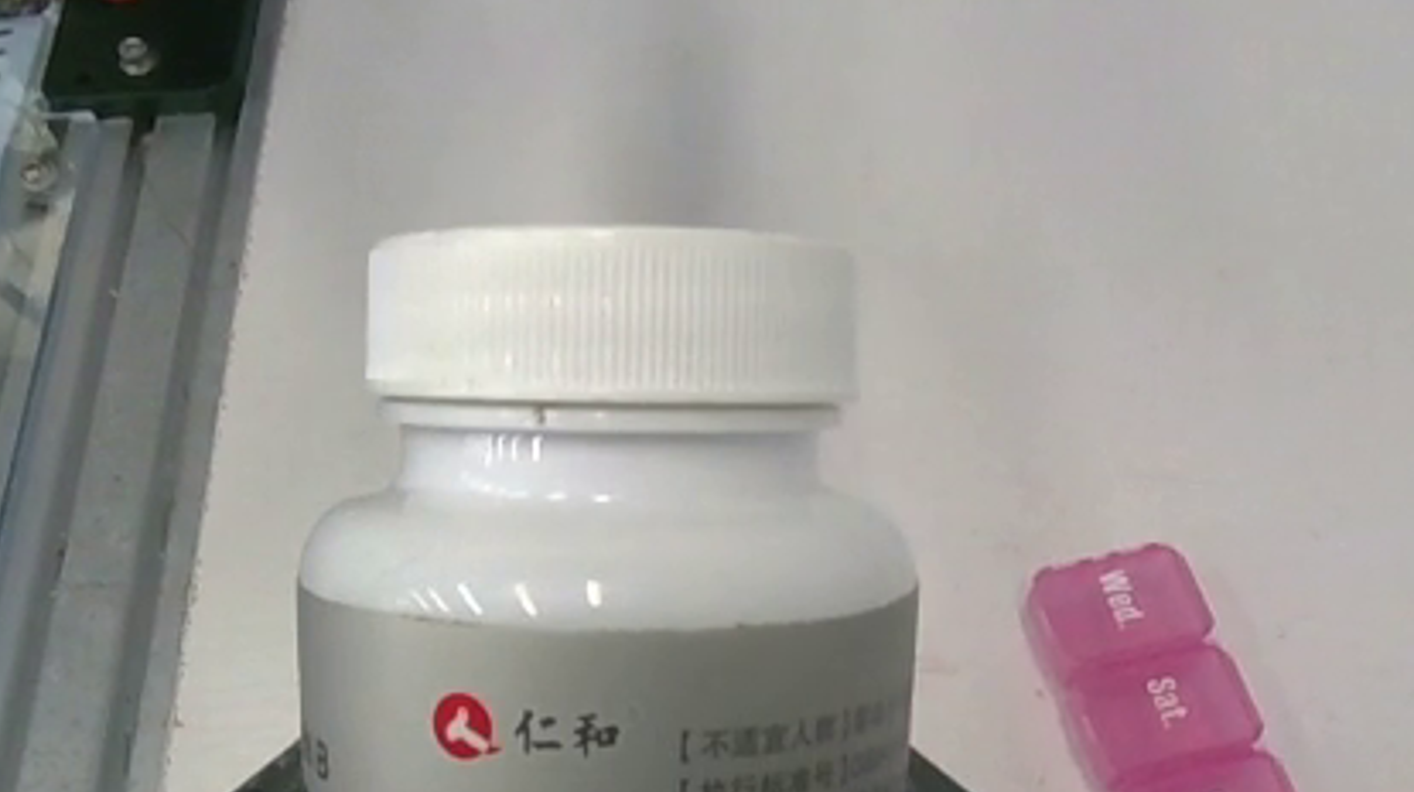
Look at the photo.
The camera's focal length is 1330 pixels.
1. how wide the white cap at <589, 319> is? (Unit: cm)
1.2 cm
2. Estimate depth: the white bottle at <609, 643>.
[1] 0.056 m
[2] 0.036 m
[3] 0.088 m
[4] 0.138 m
3
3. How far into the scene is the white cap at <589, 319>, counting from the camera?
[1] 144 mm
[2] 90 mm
2
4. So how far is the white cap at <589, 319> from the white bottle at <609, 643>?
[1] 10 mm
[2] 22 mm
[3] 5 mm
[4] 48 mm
2
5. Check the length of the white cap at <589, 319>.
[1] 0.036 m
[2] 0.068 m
1
